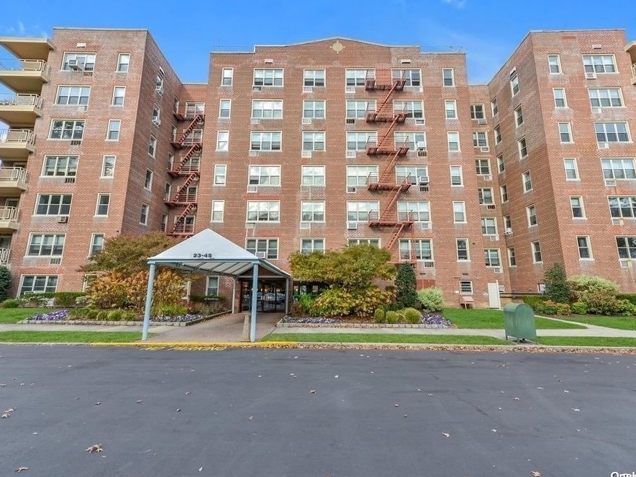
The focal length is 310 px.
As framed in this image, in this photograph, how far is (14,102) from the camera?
26.1m

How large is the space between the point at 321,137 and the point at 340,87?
17.9 feet

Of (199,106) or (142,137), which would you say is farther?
(199,106)

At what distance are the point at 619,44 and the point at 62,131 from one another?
4882cm

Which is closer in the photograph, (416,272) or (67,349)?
(67,349)

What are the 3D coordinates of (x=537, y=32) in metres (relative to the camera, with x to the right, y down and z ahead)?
(19.65, -18.49, 27.44)

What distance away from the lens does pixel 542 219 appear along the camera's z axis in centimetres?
2532

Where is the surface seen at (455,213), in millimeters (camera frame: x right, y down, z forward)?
(11835, -2163, 26322)

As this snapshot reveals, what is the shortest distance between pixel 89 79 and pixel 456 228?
114 ft

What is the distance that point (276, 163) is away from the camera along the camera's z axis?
27370 mm

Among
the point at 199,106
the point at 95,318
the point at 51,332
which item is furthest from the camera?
the point at 199,106

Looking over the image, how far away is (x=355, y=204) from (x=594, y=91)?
22.7 metres

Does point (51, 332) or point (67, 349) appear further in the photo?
point (51, 332)

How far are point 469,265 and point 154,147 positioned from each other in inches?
1196

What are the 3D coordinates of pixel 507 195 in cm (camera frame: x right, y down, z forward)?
(1838, -418, 2971)

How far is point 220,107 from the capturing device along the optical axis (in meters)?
28.6

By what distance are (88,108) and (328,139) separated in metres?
21.1

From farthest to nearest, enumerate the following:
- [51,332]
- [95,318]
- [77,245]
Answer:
[77,245], [95,318], [51,332]

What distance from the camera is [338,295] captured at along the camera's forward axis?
17.8 metres

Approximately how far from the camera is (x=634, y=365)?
8909 mm

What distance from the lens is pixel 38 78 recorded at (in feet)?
87.4

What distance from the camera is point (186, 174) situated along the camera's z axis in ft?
104

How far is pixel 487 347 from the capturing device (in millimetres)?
10953
